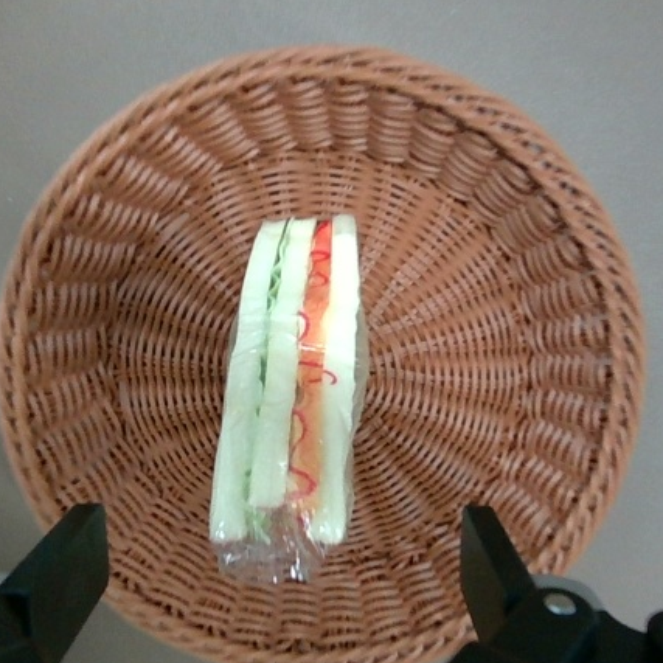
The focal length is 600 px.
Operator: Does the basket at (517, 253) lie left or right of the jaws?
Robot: right
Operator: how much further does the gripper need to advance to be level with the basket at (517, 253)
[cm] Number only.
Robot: 14.7
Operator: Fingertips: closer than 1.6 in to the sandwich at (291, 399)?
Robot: No
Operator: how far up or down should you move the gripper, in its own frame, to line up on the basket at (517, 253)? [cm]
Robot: up: 6.2
